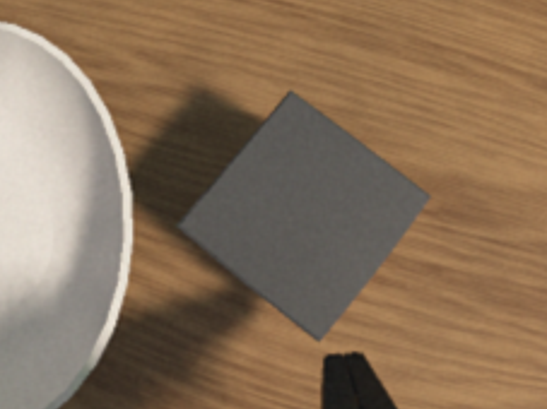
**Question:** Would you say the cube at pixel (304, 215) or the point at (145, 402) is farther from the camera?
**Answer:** The point at (145, 402)

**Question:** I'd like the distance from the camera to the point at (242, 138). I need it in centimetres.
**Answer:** ~22.1 cm

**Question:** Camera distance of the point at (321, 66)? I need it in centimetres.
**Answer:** ~22.4 cm

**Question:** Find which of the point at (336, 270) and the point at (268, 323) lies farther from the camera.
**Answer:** The point at (268, 323)

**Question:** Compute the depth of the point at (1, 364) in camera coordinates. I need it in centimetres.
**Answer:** ~19.6 cm

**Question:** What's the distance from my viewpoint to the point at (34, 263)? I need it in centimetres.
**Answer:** ~21.3 cm

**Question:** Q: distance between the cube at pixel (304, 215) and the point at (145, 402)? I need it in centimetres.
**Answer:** ~11.5 cm

